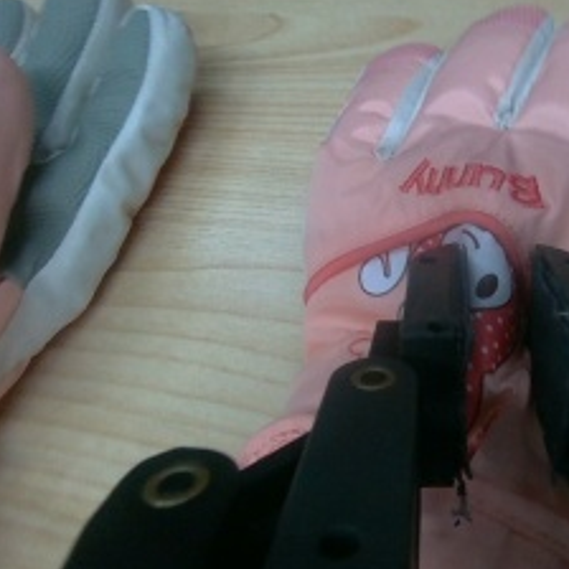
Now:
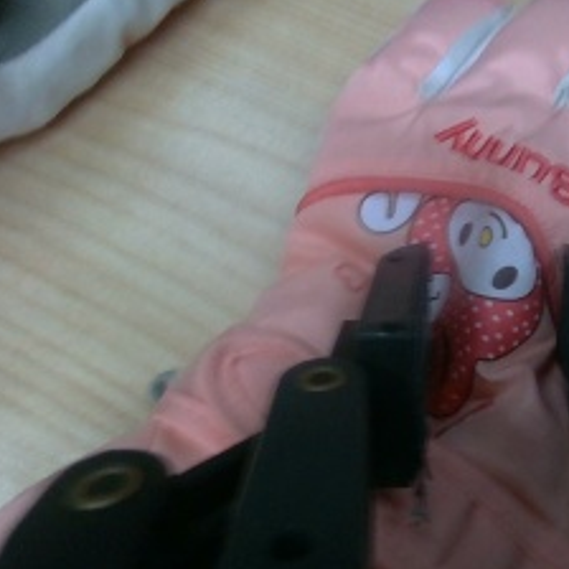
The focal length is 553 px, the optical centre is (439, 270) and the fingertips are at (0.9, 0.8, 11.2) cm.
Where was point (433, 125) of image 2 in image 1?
[397, 180]
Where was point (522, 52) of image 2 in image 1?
[456, 90]
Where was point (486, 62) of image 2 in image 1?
[427, 109]
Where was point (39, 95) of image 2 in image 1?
[74, 284]
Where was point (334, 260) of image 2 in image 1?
[347, 337]
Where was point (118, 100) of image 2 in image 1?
[138, 264]
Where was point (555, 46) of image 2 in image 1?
[485, 76]
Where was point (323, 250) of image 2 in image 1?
[336, 330]
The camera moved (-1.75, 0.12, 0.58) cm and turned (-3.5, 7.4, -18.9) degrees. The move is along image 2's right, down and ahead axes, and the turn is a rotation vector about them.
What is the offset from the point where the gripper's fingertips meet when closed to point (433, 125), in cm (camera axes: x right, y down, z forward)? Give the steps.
Match in image 1: (397, 180)
Lens distortion: small
Corrected for the turn = (397, 180) rotated by (3.5, -7.4, 18.9) degrees = (363, 123)
Parallax in x = 363 - 433 = -70 px
Pixels from centre = 363 - 439 = -76 px
Depth = (focal length * move right - pixels from centre * move ahead) / parallax = (553 * (-1.75) - (-76) * 0.58) / (-70) = (-967.75 - (-44.08)) / (-70) = -923.67 / (-70) = 13.2 cm
Right of the camera = (x - centre x) * depth / focal length = (433 - 439) * 13.2 / 553 = -0.1 cm
Down from the camera = (y - centre y) * depth / focal length = (125 - 270) * 13.2 / 553 = -3.5 cm
From the fingertips = (right, down, depth) - fingertips = (-0.1, -3.5, 13.2) - (0.9, 0.8, 11.2) = (-1.0, -4.3, 2.0) cm
Between the fingers? no
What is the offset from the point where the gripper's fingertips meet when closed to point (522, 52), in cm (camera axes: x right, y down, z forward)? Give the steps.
Match in image 1: (456, 90)
Lens distortion: small
Corrected for the turn = (456, 90) rotated by (3.5, -7.4, 18.9) degrees = (450, 57)
Parallax in x = 450 - 522 = -72 px
Pixels from centre = 450 - 439 = 11 px
Depth = (focal length * move right - pixels from centre * move ahead) / parallax = (553 * (-1.75) - 11 * 0.58) / (-72) = (-967.75 - 6.38) / (-72) = -974.13 / (-72) = 13.5 cm
Right of the camera = (x - centre x) * depth / focal length = (522 - 439) * 13.5 / 553 = 2.0 cm
Down from the camera = (y - centre y) * depth / focal length = (52 - 270) * 13.5 / 553 = -5.3 cm
From the fingertips = (right, down, depth) - fingertips = (2.0, -5.3, 13.5) - (0.9, 0.8, 11.2) = (1.1, -6.1, 2.3) cm
Between the fingers? no
